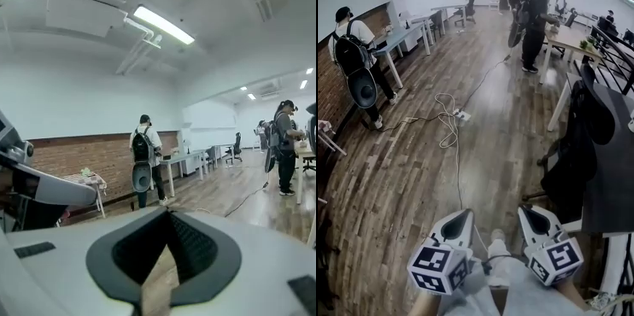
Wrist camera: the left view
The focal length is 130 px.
1. Would the surface at (245, 113) be farther from the viewpoint than the surface at (203, 189)?
Yes.
2. Would the surface at (188, 24) be farther from the viewpoint than the surface at (241, 77)?
No.
3. Checking: how far is the surface at (104, 147) from my camera right now? A rough figure will do.
2.4 meters.
4. please estimate depth for the surface at (108, 75)
A rough figure will do.
2.3 meters.
5. Say the depth of the surface at (99, 207). A rough figure will do.
2.3 meters.
6. distance the surface at (241, 77) and the surface at (99, 207)
A rough figure will do.
3.9 meters.
